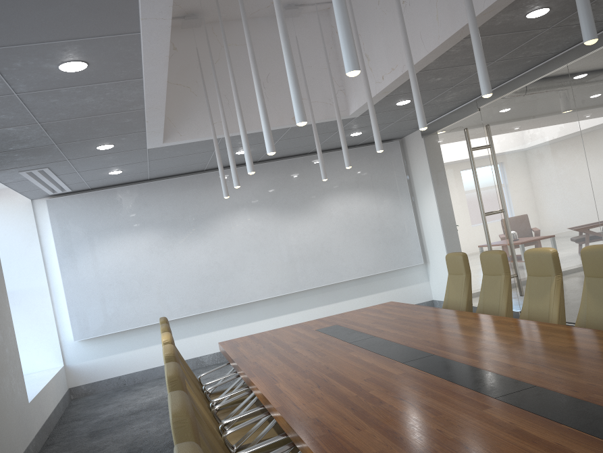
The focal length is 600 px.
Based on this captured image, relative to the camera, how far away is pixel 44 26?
144 inches

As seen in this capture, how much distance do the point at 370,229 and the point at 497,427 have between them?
349 inches

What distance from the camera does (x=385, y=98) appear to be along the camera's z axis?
781 cm

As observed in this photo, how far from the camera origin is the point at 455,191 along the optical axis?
10.3m

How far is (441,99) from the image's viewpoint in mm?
8664

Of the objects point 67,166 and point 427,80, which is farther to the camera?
point 67,166

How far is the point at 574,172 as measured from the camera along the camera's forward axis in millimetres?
7439

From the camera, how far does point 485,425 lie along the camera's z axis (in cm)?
280

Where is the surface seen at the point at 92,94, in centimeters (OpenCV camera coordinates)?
(-180, -114, 521)

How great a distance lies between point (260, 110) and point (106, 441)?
4.73 metres

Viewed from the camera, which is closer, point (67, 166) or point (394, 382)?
point (394, 382)

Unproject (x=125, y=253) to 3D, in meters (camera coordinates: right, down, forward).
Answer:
(-3.06, 0.47, 10.46)

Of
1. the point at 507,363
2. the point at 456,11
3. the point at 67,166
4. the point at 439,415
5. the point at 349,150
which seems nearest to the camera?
the point at 439,415

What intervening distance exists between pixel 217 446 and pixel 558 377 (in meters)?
2.07

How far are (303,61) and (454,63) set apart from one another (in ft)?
7.87

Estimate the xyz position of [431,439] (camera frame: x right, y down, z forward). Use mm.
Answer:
(605, 989, 2763)

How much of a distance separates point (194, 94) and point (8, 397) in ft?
14.0

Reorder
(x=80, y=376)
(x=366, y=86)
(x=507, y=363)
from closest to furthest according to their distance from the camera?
(x=507, y=363) → (x=366, y=86) → (x=80, y=376)

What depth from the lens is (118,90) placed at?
17.1 ft

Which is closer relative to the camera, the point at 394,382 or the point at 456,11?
the point at 394,382

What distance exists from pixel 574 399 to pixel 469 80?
18.5 ft

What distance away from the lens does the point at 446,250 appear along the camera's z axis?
11.0 metres

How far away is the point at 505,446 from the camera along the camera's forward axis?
8.27ft
